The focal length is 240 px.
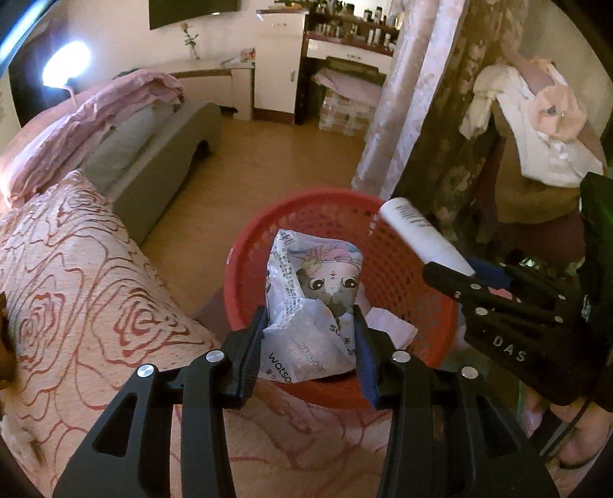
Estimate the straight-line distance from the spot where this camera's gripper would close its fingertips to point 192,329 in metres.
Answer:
0.074

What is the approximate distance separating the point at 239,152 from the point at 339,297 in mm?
1249

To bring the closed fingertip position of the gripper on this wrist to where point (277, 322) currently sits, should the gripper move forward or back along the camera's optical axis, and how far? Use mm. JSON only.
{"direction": "back", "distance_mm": 29}

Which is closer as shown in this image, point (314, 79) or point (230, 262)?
point (230, 262)

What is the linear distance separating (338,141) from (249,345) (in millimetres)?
1441

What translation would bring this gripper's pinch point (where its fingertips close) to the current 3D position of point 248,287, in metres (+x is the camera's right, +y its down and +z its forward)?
(-0.049, -0.008, 0.064)

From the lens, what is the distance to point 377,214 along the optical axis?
0.247 metres

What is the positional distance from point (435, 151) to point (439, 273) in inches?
28.61

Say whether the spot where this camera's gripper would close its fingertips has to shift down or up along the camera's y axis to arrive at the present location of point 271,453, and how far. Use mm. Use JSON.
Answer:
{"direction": "down", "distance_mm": 55}

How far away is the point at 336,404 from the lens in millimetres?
135

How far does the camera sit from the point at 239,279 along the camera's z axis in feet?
0.598

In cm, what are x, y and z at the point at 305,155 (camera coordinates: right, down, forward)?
(-0.6, -53.3, 119.5)

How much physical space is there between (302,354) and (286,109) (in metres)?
1.541

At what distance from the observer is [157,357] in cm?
9.5

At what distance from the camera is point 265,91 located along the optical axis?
3.948ft

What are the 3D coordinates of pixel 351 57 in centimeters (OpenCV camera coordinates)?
(24.2, -105.4, 91.9)

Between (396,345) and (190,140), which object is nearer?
(396,345)

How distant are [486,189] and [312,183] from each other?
0.750 m

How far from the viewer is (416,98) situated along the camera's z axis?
46.5 centimetres

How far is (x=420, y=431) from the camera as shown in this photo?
4.3 cm

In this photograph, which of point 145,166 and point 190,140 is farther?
point 190,140

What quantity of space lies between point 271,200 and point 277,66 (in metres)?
0.857

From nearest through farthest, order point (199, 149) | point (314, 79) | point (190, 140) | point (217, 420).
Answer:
point (217, 420)
point (190, 140)
point (199, 149)
point (314, 79)

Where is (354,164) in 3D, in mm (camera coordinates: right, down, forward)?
(263, -487, 1198)

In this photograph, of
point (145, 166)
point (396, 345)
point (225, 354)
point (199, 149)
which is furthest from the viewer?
point (199, 149)

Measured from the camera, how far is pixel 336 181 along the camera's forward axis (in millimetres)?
1099

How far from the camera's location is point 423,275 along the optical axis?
160 mm
